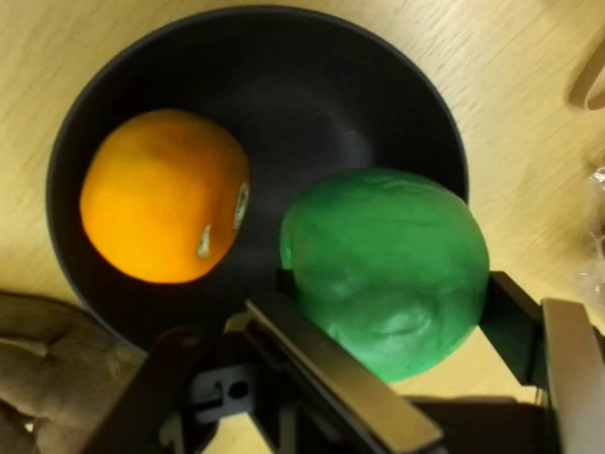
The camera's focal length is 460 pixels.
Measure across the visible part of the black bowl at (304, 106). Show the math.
Physical size ≈ 15.9 cm
Opposite edges: (52, 242), (413, 63)
Size in the image = √((413 - 52)² + (242 - 63)²) = 403 px
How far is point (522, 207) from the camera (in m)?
0.281
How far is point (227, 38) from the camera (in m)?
0.168
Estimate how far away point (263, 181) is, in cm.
24.8
